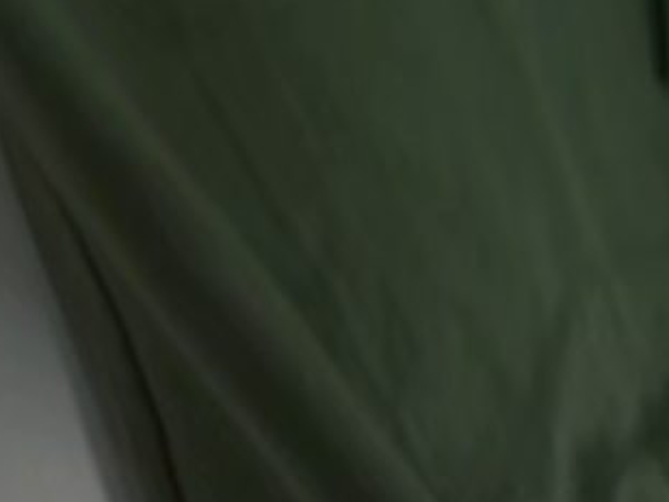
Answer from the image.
[request] Estimate how far from the lens the spot at pixel 9,420 is. Answer in centimetres. Round it. Spell it out.
[reply] twenty-three centimetres
[request] Estimate how far from the lens the spot at pixel 18,107 is. Answer in centimetres. Round it. Spell it out.
[reply] twenty-three centimetres
[request] Estimate how far from the lens the spot at pixel 191,416 is. Answer in centimetres. Round it. Spell it out.
[reply] twenty-five centimetres
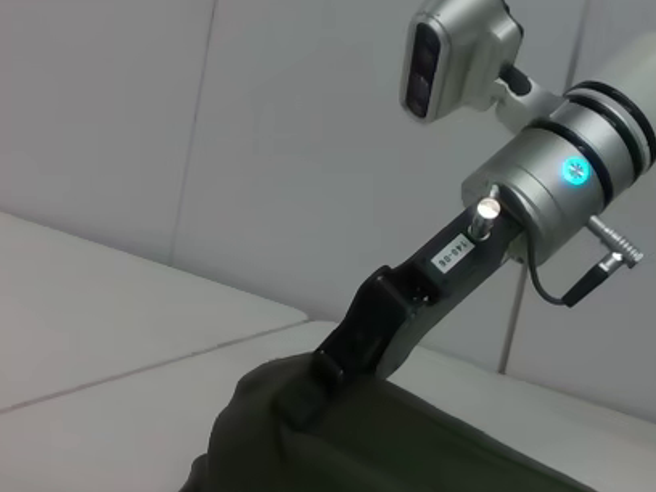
[request] Estimate how far from the lens the spot at pixel 34,55 is. Answer in centimetres. Round it. Spell it out.
[reply] one hundred six centimetres
[request] Estimate how far from the lens the spot at pixel 21,8 is. Answer in centimetres. Round it. Spell it out.
[reply] one hundred six centimetres
[request] Estimate how far from the lens the spot at pixel 60,245 is. Answer in centimetres. Round it. Spell it out.
[reply] one hundred one centimetres
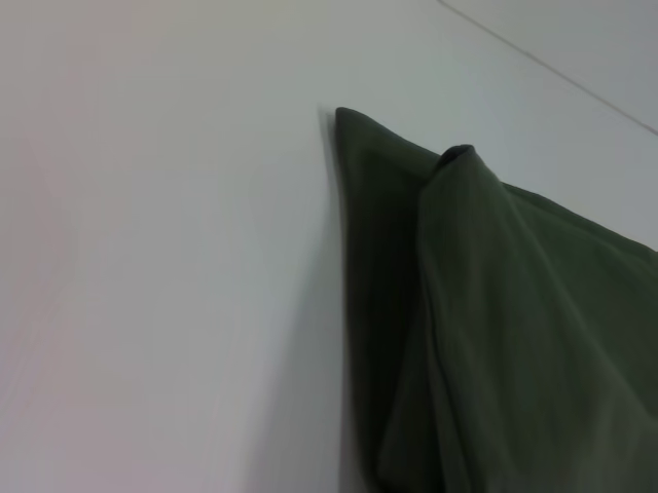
[request] Estimate how far from the lens the spot at pixel 282,466 is. Answer in centimetres. Round it. Spell it out.
[reply] twenty centimetres
[request] Estimate how far from the lens the spot at pixel 365,428 is. Answer in centimetres. Round it. Spell it out.
[reply] twenty-two centimetres
[request] Estimate how far from the lens the spot at pixel 550,25 is. Answer in centimetres. Round it. Spell it out.
[reply] fifty centimetres
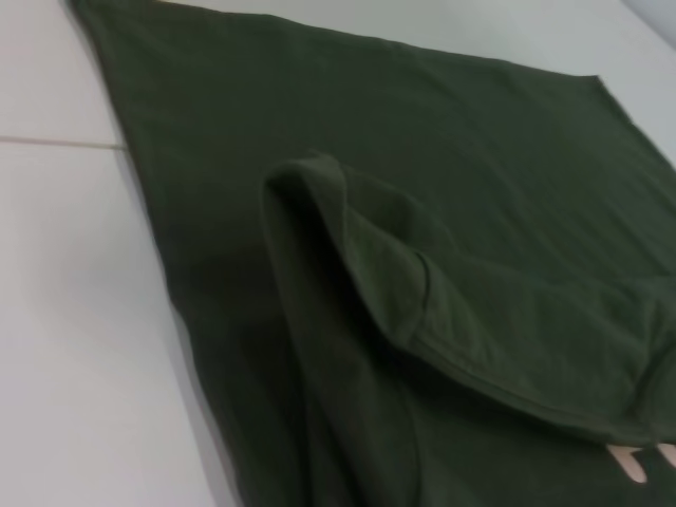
[request] Estimate how far from the lens the spot at pixel 167,172 is. Answer in centimetres. Round it. Spell it out.
[reply] thirty-two centimetres
[request] Estimate how far from the lens the spot at pixel 636,228 is. Answer in centimetres. Round it. Spell it out.
[reply] forty-eight centimetres
[request] Estimate how far from the lens the spot at pixel 481,250 is. Answer in centimetres. Round it. Spell it out.
[reply] thirty-eight centimetres
